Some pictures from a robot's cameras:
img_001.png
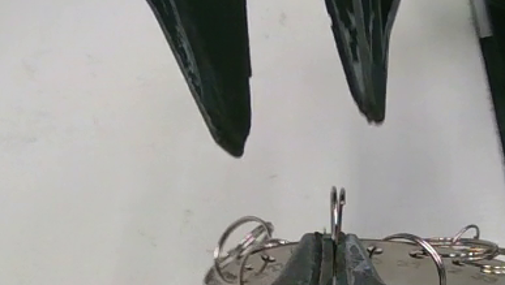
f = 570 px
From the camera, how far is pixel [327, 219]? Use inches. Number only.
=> 15.4
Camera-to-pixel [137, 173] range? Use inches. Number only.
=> 18.8
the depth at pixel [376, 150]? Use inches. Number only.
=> 16.1
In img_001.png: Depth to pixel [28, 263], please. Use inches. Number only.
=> 18.3
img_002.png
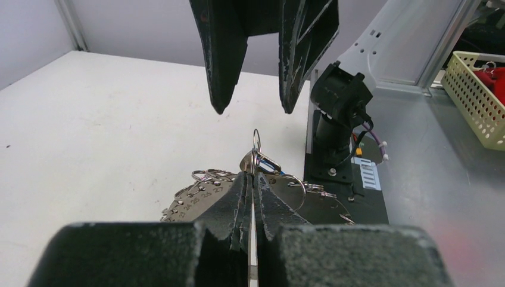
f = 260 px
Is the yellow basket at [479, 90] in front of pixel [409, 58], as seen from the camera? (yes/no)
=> yes
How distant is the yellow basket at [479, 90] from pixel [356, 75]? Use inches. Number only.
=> 14.1
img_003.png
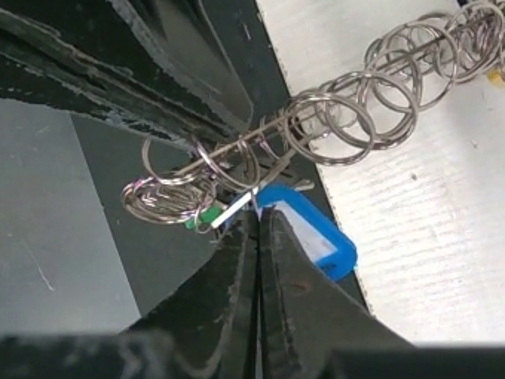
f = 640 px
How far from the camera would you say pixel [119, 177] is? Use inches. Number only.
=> 13.6
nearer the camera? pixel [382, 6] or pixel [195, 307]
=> pixel [195, 307]
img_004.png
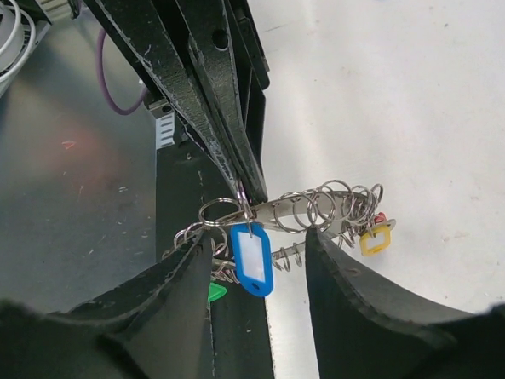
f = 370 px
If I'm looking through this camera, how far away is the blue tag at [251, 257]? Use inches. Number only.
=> 7.2
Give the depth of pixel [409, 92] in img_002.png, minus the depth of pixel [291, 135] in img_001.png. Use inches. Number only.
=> 8.8
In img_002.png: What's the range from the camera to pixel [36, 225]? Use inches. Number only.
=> 13.8
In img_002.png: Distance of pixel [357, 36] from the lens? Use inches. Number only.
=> 25.3
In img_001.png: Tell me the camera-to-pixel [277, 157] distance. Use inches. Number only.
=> 17.2
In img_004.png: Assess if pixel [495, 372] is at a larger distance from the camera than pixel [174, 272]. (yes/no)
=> no
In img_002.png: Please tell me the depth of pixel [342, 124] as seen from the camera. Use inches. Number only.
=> 16.7
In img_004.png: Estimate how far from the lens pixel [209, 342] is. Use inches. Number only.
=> 15.0
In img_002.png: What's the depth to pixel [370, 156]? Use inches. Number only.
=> 19.2
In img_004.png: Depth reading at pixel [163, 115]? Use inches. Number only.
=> 19.9
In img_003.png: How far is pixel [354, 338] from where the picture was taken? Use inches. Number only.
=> 3.1
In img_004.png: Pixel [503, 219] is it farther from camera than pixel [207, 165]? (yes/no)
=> no
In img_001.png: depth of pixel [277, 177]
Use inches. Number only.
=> 16.8
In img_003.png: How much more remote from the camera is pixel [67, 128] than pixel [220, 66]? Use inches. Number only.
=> 8.4
